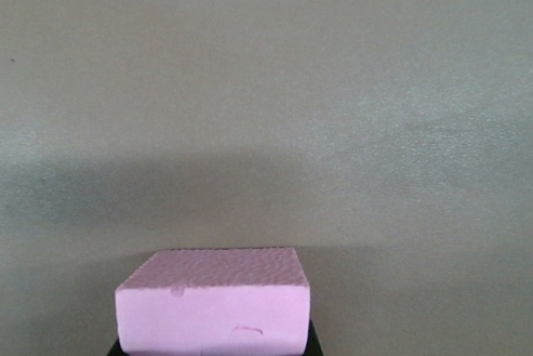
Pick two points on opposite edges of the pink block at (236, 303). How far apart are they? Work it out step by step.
Physical size ~ 5.9 cm
Edges: (116, 306), (309, 302)
Size in the image = sqrt((309 - 116)**2 + (306 - 302)**2) = 193 px
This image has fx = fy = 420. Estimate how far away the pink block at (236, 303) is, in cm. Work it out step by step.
Depth = focal length * physical size / size in the image = 420 * 5.9 / 193 = 12.8 cm
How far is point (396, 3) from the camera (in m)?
0.180
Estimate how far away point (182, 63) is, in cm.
18.4
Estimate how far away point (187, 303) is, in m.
0.126
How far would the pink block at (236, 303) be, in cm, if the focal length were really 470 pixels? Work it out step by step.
Depth = focal length * physical size / size in the image = 470 * 5.9 / 193 = 14.4 cm
